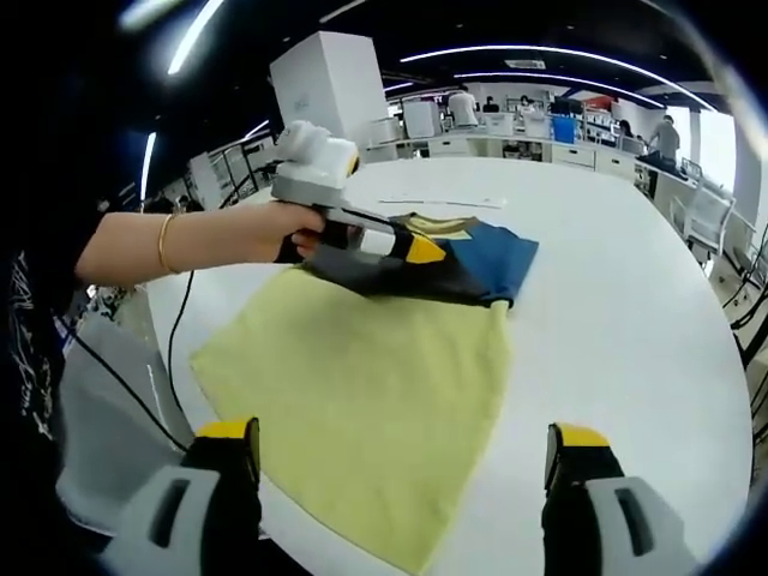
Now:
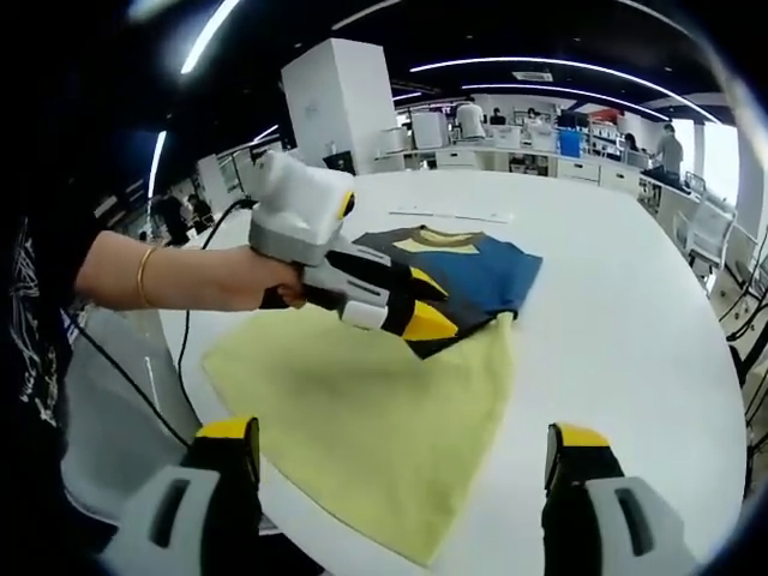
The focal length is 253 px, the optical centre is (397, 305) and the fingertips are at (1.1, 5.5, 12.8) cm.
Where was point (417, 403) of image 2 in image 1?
[411, 400]
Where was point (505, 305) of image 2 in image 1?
[500, 293]
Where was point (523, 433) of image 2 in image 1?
[520, 429]
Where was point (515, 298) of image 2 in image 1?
[510, 285]
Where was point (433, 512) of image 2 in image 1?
[425, 517]
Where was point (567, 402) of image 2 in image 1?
[566, 394]
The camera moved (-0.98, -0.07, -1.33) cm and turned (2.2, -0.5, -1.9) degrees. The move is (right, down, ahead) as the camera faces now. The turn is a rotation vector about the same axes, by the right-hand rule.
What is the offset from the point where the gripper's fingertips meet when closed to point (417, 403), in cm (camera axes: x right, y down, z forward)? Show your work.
In image 1: (411, 400)
Lens distortion: small
With the camera's turn undone = (411, 400) rotated by (-2.2, 0.5, 1.9) degrees = (410, 412)
Shift in y = 412 - 403 = 9 px, too small to triangulate
Depth ~ 19.9 cm
Right of the camera ~ 1.7 cm
Down from the camera ~ 8.2 cm
Offset = (right, down, depth) - fingertips = (1.7, 8.2, 19.9) - (1.1, 5.5, 12.8) = (0.6, 2.7, 7.1) cm
Between the fingers? no
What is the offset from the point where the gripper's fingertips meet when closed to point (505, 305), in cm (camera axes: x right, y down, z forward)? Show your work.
In image 1: (500, 293)
Lens distortion: small
With the camera's turn undone = (500, 293) rotated by (-2.2, 0.5, 1.9) degrees = (503, 306)
Shift in x = 503 - 505 = -2 px, too small to triangulate
Depth ~ 25.8 cm
Right of the camera ~ 11.9 cm
Down from the camera ~ 0.0 cm
Offset = (right, down, depth) - fingertips = (11.9, 0.0, 25.8) - (1.1, 5.5, 12.8) = (10.8, -5.5, 13.0) cm
Between the fingers? no
